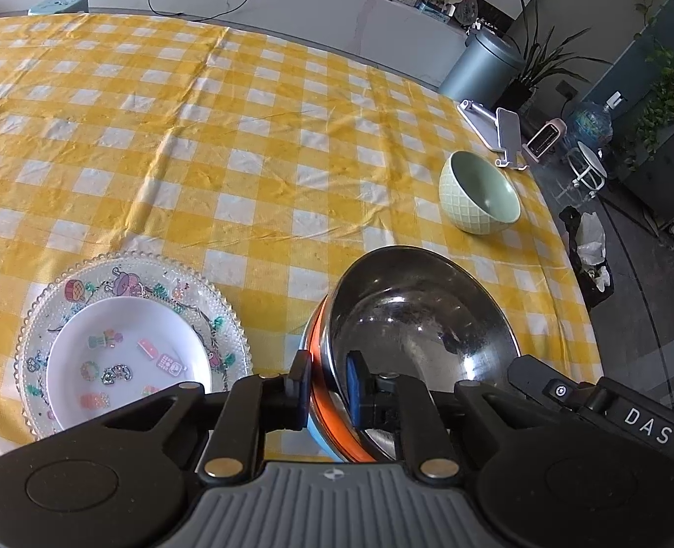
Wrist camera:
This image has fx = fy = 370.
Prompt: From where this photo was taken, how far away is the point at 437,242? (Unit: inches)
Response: 13.8 inches

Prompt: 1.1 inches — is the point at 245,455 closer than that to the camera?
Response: no

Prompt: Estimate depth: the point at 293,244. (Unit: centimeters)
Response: 28.4 centimeters

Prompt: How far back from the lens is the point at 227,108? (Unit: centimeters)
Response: 33.4 centimeters

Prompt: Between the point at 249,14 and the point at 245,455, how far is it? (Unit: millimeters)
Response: 1564 millimeters

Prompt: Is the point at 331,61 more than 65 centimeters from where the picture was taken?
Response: no

